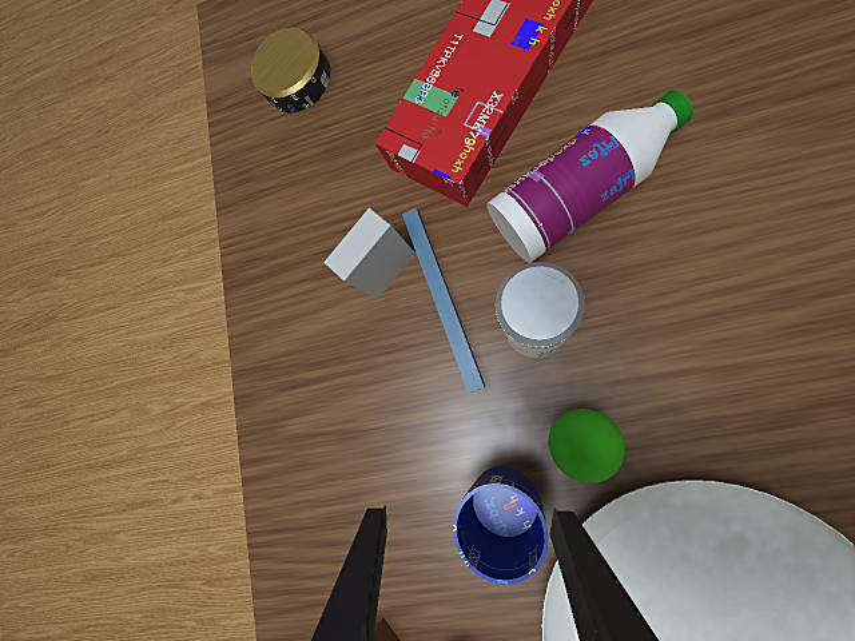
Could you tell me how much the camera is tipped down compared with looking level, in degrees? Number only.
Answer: 74
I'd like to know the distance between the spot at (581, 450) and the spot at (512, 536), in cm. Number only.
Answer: 11.1
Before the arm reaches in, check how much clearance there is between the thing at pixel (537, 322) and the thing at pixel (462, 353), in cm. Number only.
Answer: 3.5
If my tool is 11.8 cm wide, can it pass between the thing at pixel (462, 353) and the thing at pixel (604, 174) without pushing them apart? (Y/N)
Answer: N.
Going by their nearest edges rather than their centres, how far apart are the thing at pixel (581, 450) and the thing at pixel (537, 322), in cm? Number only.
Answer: 4.9
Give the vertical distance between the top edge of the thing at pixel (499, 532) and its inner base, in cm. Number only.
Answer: 7.1
